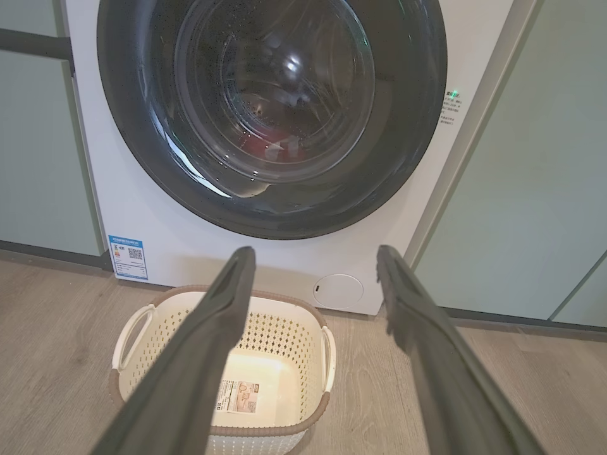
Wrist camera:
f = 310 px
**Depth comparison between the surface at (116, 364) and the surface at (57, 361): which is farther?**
The surface at (57, 361).

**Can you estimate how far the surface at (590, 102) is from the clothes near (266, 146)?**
Approximately 53.5 cm.

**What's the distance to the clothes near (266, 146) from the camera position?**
Approximately 53.9 cm.

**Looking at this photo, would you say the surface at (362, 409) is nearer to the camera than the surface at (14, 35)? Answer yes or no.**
No.

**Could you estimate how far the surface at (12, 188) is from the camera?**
Approximately 59.6 cm.

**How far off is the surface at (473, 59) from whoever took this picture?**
Approximately 41.8 cm.

